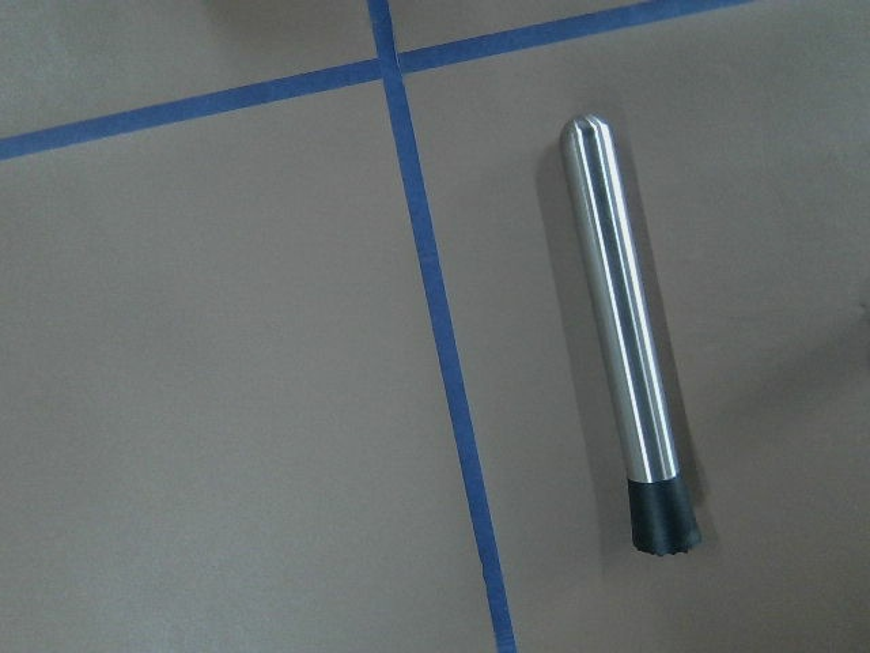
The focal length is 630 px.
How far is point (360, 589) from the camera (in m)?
0.324
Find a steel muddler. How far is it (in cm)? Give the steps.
Pixel: (621, 328)
Edges: (576, 119), (670, 554)
Apparent size = √((670 − 576)² + (554 − 119)²) = 445 px
Physical size ≈ 20.8 cm
Distance = focal length × physical size / apparent size = 630 × 20.8 / 445 = 29.4 cm
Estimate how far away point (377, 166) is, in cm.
30.4
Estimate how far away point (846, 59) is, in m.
0.299
